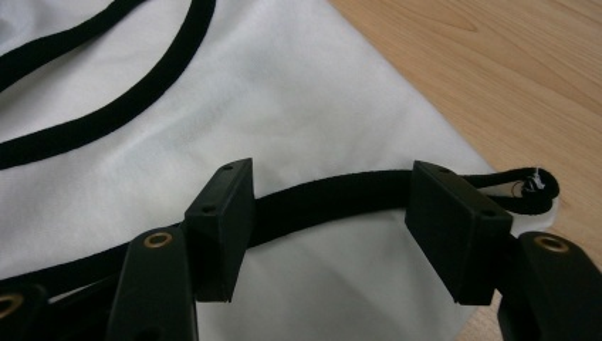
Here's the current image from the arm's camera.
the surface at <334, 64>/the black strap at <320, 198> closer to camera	The black strap at <320, 198>.
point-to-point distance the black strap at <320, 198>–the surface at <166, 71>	84 millimeters.
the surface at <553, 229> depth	114 millimeters.
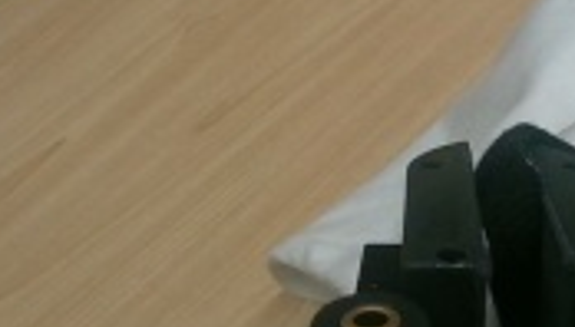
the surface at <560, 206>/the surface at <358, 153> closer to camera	The surface at <560, 206>.
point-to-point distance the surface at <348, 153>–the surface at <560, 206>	164 millimeters.
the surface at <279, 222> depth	236 millimeters.
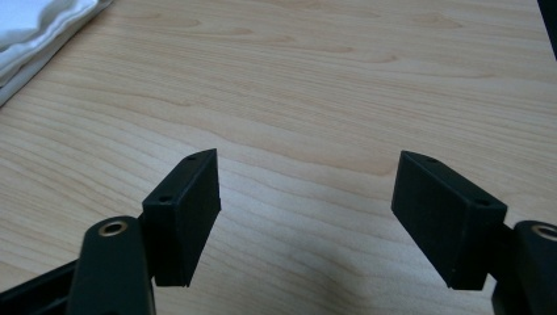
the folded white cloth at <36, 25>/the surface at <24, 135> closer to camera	The surface at <24, 135>.
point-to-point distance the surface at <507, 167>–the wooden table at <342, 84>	105 millimeters.
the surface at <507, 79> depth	193 millimeters.
